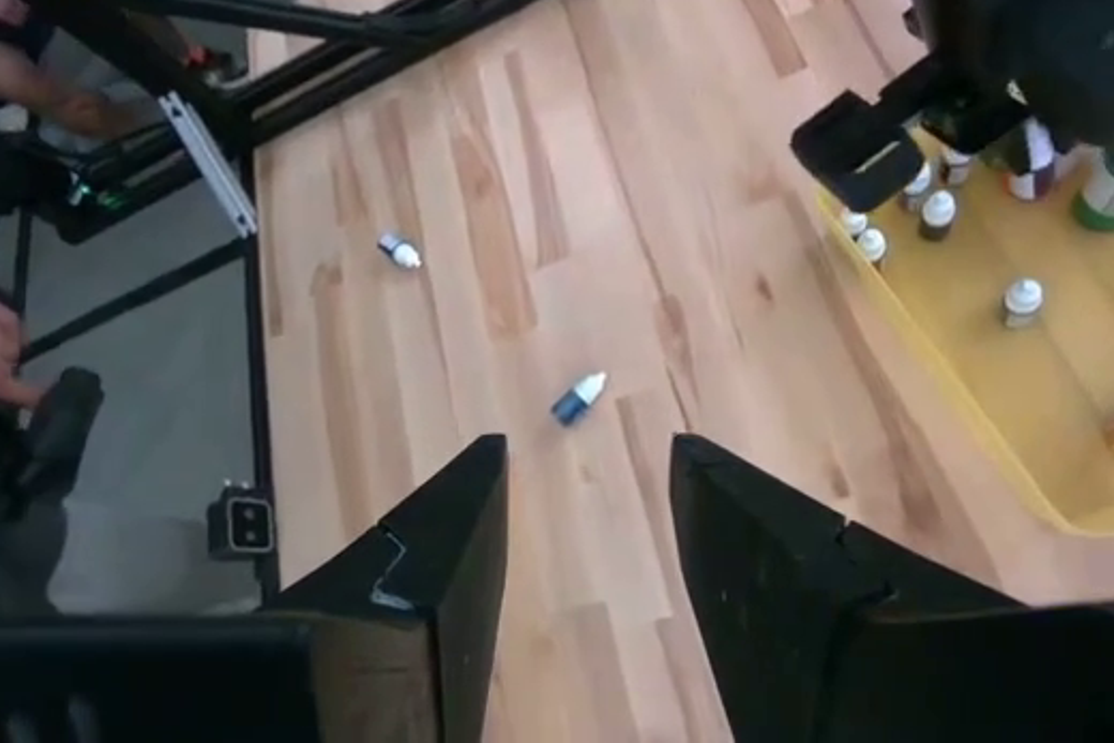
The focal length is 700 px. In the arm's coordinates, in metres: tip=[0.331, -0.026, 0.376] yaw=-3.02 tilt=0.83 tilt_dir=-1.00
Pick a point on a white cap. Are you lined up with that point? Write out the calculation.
White cap: pixel (1022, 300)
Going straight down, the gripper lands at: (812, 582)
Gap right in the picture ≈ 0.138 m
Gap up in the picture ≈ 0.151 m
Picture right, in the arm's axes = (cos(yaw), sin(yaw)) = (cos(-3.02), sin(-3.02)) = (-0.993, -0.121)
Picture up, in the arm's axes = (-sin(yaw), cos(yaw)) = (0.121, -0.993)
Move = gap right × picture right + gap up × picture up = 0.138 × (-0.993, -0.121) + 0.151 × (0.121, -0.993) = (-0.119, -0.167) m
Goal = tip + move = (0.331, -0.026) + (-0.119, -0.167) = (0.212, -0.193) m
Distance to move = √((-0.119)² + (-0.167)²) = 0.205 m
Lined up (within 0.02 m)? 0.205 ≥ 0.02, so no
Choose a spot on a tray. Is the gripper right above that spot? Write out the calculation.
Tray: pixel (1046, 380)
Going straight down, the gripper lands at: (812, 582)
Gap right in the picture ≈ 0.149 m
Gap up in the picture ≈ 0.113 m
Picture right, in the arm's axes = (cos(yaw), sin(yaw)) = (cos(-3.02), sin(-3.02)) = (-0.993, -0.121)
Picture up, in the arm's axes = (-sin(yaw), cos(yaw)) = (0.121, -0.993)
Move = gap right × picture right + gap up × picture up = 0.149 × (-0.993, -0.121) + 0.113 × (0.121, -0.993) = (-0.134, -0.130) m
Goal = tip + move = (0.331, -0.026) + (-0.134, -0.130) = (0.197, -0.156) m
Distance to move = √((-0.134)² + (-0.130)²) = 0.187 m
Lined up (within 0.02 m)? 0.187 ≥ 0.02, so no
